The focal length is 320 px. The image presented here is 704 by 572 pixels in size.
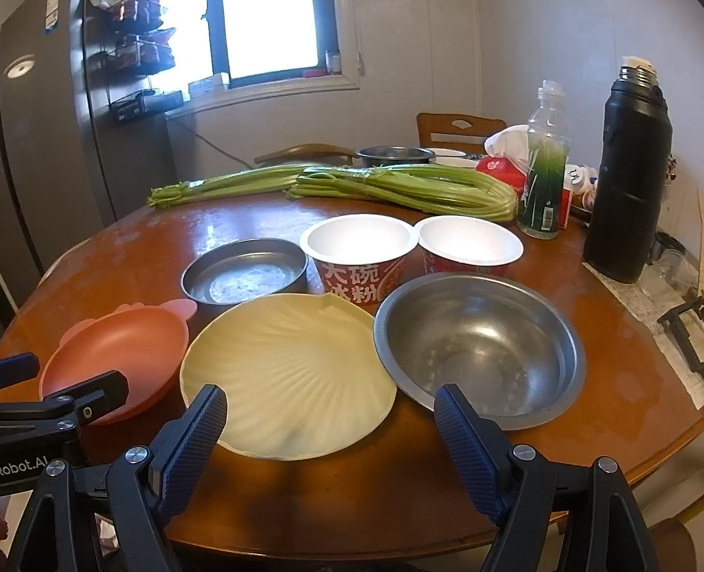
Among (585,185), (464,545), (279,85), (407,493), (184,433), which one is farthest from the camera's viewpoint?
(279,85)

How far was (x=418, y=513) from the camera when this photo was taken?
134 mm

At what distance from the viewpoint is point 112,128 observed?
0.78 metres

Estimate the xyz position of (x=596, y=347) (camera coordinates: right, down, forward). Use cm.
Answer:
(22.8, 5.3, 22.3)

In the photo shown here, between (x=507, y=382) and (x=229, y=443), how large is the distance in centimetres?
19.3

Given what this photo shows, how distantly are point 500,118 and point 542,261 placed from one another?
120.4 cm

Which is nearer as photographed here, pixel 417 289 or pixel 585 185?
pixel 417 289

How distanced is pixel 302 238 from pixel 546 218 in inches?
13.51

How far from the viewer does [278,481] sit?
15.2 cm

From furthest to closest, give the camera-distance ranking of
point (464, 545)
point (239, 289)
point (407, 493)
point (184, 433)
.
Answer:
point (239, 289)
point (407, 493)
point (464, 545)
point (184, 433)

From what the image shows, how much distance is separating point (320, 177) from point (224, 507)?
21.23 inches

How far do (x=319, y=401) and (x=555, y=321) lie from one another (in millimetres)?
181

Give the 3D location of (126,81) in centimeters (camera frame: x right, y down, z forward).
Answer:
(-86.1, -82.8, 80.2)

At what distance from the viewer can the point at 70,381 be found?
18.7 cm

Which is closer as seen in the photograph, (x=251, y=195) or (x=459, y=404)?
(x=459, y=404)

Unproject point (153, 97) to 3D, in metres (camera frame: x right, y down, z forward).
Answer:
(-0.710, -0.713, 0.835)

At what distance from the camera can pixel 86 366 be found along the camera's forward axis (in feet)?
0.68

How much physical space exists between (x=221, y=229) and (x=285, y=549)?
456 mm

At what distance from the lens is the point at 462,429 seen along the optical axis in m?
0.09

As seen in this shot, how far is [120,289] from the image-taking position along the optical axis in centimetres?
33.7

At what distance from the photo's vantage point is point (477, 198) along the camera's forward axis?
1.406 ft

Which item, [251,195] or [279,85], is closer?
[251,195]

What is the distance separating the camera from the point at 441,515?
13.1 centimetres
